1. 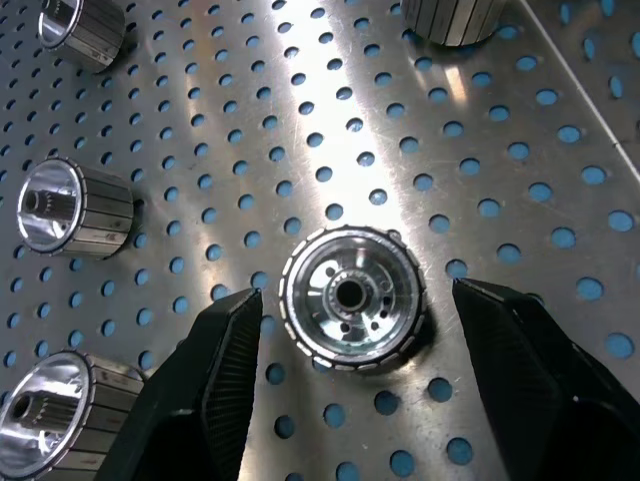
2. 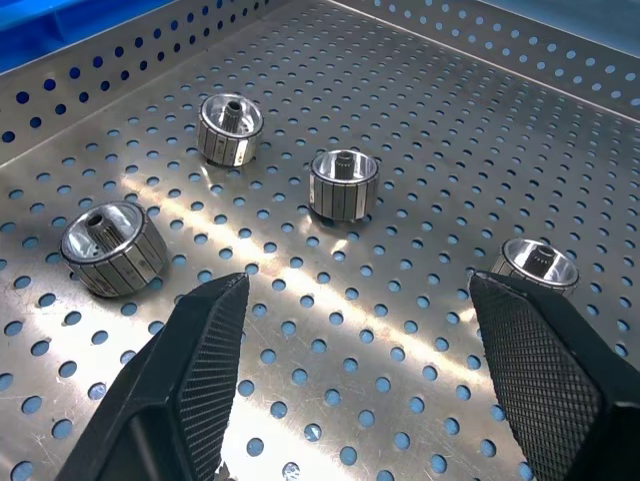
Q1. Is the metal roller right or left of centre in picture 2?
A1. left

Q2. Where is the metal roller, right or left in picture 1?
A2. left

